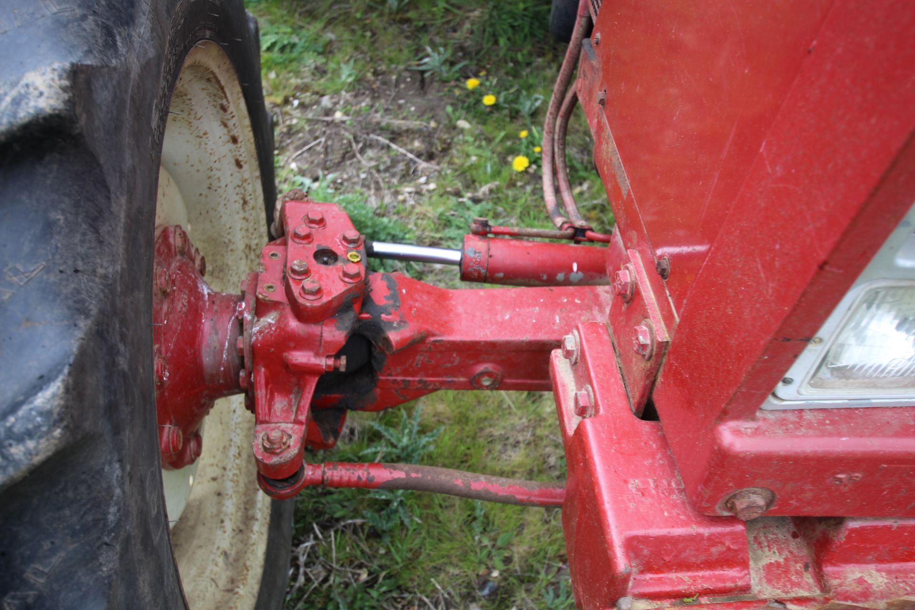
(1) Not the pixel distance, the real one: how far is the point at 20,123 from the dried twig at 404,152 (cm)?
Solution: about 137.0 centimetres
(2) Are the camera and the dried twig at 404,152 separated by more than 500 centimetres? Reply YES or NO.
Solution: NO
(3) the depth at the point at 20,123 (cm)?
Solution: about 76.7 centimetres
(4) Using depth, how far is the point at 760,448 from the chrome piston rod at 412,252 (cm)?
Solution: about 62.0 centimetres
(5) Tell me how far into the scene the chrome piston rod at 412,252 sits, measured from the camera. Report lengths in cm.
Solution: about 129.2 centimetres
